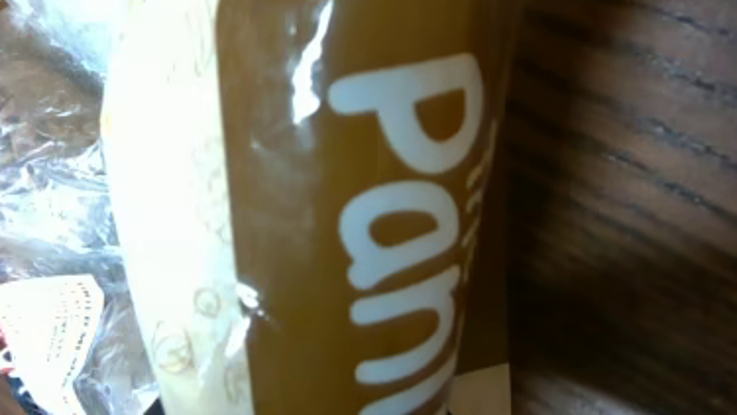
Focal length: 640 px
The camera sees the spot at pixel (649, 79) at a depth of 0.084 metres.
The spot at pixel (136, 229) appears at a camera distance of 0.060 metres.
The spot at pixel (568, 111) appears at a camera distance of 0.091 metres.
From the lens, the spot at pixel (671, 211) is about 0.088 metres away.
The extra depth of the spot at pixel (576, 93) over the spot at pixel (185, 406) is 0.028 metres.
